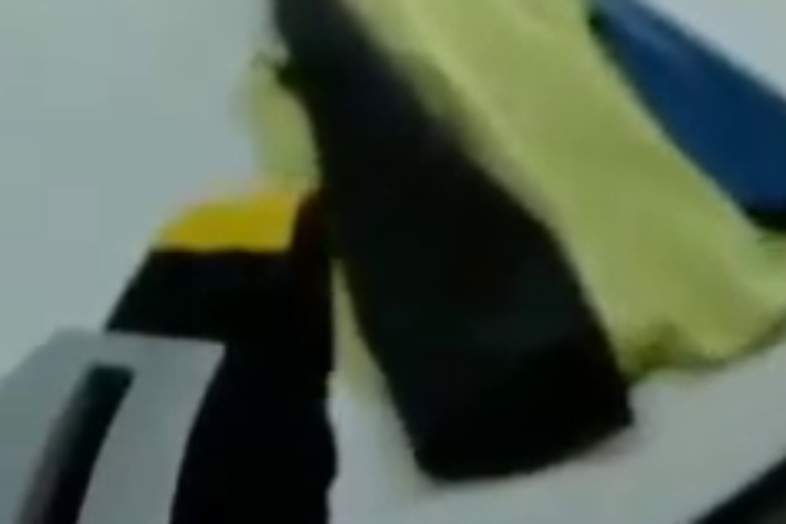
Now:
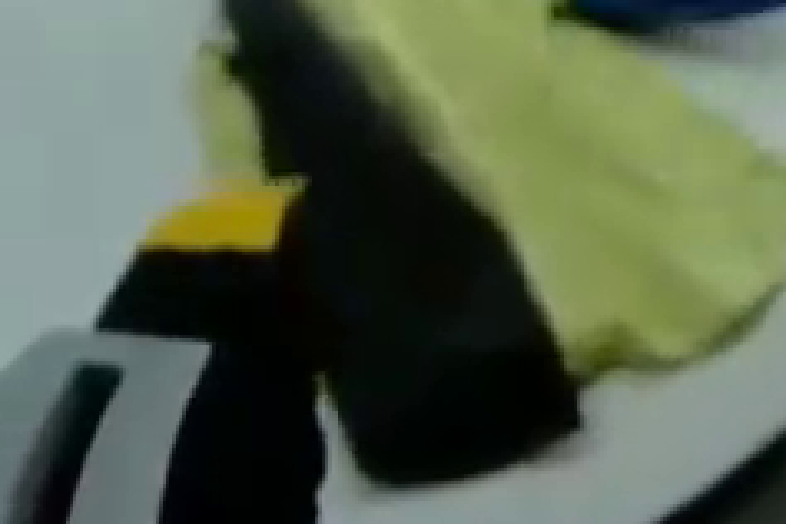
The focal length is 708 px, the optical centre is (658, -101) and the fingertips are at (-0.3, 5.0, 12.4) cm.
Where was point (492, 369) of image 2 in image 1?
[535, 368]
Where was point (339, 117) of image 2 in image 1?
[394, 130]
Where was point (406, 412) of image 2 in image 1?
[457, 410]
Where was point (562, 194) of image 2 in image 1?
[613, 200]
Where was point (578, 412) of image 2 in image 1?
[628, 409]
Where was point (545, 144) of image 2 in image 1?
[596, 153]
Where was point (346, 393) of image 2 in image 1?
[402, 391]
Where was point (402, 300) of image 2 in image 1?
[456, 302]
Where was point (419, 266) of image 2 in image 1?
[473, 271]
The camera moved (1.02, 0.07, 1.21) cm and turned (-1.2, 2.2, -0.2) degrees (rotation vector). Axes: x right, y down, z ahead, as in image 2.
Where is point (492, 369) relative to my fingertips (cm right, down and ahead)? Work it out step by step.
Same point in image 1: (535, 368)
Lens distortion: too large to triangulate
Depth ≈ 21.0 cm
Right of the camera ≈ -6.0 cm
Down from the camera ≈ 17.0 cm
From the fingertips = (right, down, depth) − fingertips = (-6.0, 17.0, 21.0) − (-0.3, 5.0, 12.4) = (-5.7, 12.0, 8.6) cm
Between the fingers? no
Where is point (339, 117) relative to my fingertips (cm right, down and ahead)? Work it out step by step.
Same point in image 1: (394, 130)
Lens distortion: too large to triangulate
Depth ≈ 31.4 cm
Right of the camera ≈ -15.8 cm
Down from the camera ≈ 10.9 cm
From the fingertips = (right, down, depth) − fingertips = (-15.8, 10.9, 31.4) − (-0.3, 5.0, 12.4) = (-15.5, 5.9, 19.0) cm
Between the fingers? no
